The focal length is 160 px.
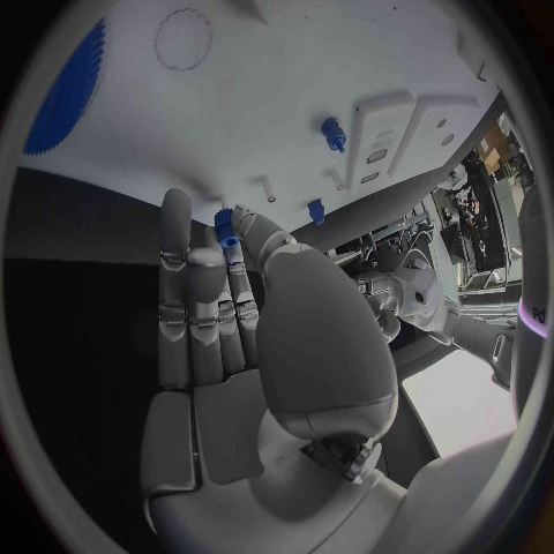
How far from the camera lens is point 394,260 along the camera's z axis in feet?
3.780

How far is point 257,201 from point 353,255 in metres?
1.524

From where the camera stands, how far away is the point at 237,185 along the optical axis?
120mm

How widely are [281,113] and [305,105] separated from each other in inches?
0.62

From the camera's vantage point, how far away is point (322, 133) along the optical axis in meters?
0.092

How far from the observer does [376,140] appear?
0.098 meters

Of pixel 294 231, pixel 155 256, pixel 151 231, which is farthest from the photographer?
pixel 294 231

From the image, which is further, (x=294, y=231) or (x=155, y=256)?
(x=294, y=231)

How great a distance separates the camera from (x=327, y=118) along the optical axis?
8.2 centimetres

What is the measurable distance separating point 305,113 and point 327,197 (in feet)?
0.432

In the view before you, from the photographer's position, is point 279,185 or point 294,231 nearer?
point 279,185

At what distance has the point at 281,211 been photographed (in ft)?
0.631

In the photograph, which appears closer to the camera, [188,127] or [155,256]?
[188,127]

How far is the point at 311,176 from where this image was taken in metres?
0.142

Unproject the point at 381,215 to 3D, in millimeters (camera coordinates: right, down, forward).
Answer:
(307, -138, 362)

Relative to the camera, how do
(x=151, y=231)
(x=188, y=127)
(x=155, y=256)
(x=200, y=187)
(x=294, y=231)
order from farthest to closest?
(x=294, y=231) > (x=155, y=256) > (x=151, y=231) > (x=200, y=187) > (x=188, y=127)

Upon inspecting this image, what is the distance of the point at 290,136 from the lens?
0.301 feet

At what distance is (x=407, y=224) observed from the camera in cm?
99.6

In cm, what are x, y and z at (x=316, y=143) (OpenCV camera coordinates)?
(3.5, -8.4, 10.3)

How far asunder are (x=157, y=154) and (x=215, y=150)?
36 millimetres

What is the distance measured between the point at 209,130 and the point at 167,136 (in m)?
0.024

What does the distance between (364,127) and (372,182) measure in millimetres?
115

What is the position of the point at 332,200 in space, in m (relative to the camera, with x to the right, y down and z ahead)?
(0.088, -0.089, 0.206)
